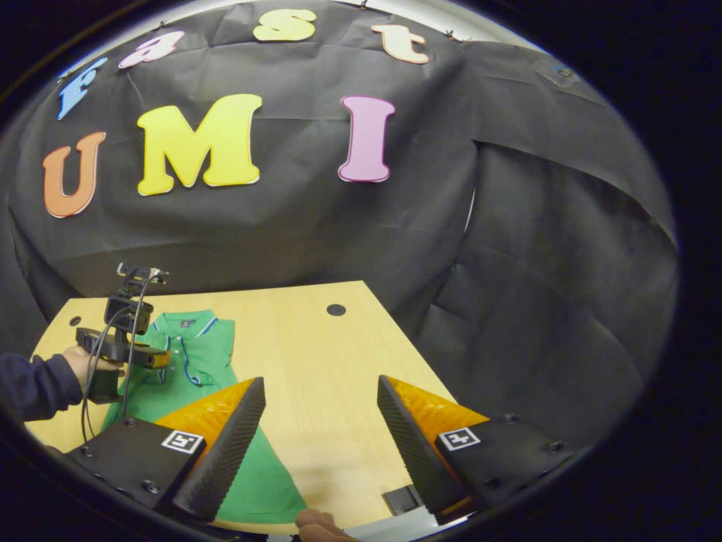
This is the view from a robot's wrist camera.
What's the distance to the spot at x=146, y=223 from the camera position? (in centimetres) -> 46.0 cm
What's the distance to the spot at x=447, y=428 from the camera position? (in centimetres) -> 8.2 cm
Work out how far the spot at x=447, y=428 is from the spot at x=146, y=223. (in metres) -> 0.766 m
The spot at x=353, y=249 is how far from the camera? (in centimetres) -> 76.0 cm
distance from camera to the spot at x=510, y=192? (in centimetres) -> 64.9 cm
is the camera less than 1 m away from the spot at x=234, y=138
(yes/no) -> yes
